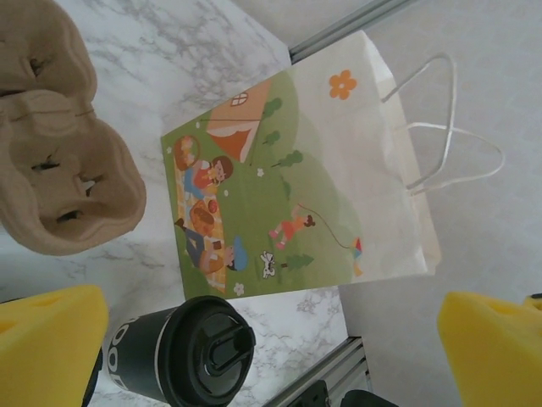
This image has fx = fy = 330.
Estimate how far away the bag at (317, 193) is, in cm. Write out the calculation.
True size ≈ 20.9 cm
Edges: (301, 61), (328, 284)
Size in the image = √((328 − 301)² + (284 − 61)²) = 225 px
Distance = focal length × true size ÷ size in the image = 330 × 20.9 ÷ 225 = 30.7 cm
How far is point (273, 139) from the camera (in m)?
0.328
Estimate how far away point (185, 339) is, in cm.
23.9
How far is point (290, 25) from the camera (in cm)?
78.8
